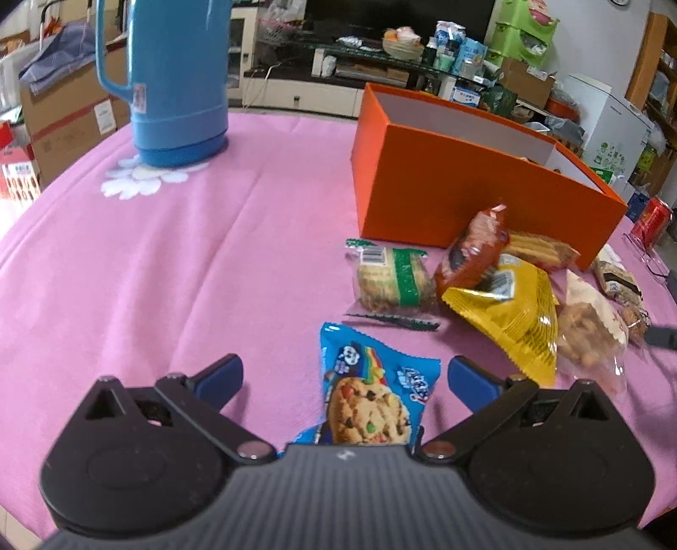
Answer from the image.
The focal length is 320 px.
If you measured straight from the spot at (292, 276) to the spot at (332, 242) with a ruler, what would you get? Best guess: 53 mm.
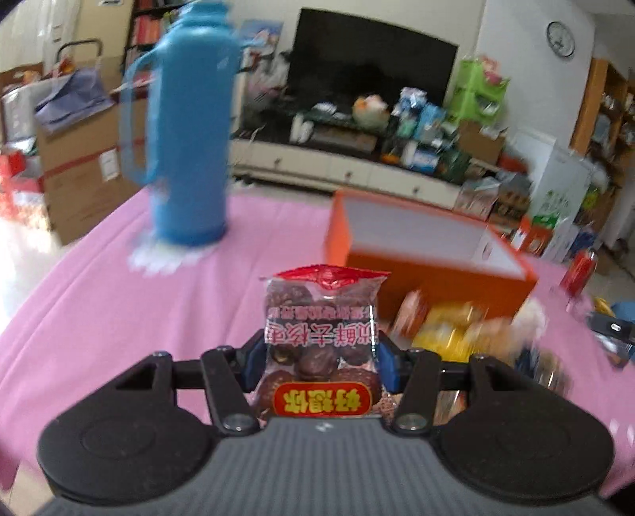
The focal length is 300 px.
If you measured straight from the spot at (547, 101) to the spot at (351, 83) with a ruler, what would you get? Best guess: 1713 mm.
